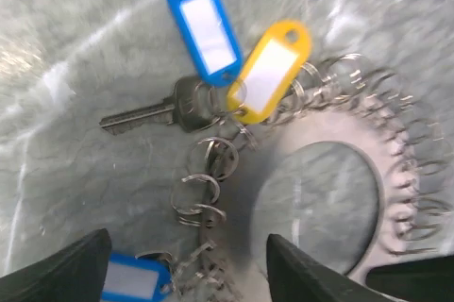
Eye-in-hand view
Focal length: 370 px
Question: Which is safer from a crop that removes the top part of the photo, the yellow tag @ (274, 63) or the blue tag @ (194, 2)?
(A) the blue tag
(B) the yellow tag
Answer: (B)

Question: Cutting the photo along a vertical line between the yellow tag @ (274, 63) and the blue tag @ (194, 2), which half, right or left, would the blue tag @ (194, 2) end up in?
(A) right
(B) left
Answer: (B)

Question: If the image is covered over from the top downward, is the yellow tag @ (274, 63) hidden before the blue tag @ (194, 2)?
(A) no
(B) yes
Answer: (A)

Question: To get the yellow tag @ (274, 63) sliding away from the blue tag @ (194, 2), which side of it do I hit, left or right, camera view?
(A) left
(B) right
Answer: (A)

